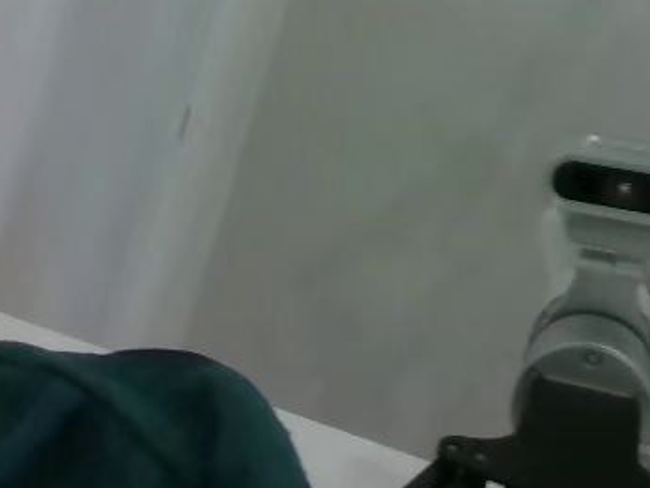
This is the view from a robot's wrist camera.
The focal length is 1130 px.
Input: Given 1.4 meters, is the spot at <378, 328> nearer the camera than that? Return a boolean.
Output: false
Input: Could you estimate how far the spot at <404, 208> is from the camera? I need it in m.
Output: 1.79
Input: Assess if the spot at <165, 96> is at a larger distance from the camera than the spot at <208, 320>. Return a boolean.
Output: false
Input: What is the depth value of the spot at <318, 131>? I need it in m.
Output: 1.77
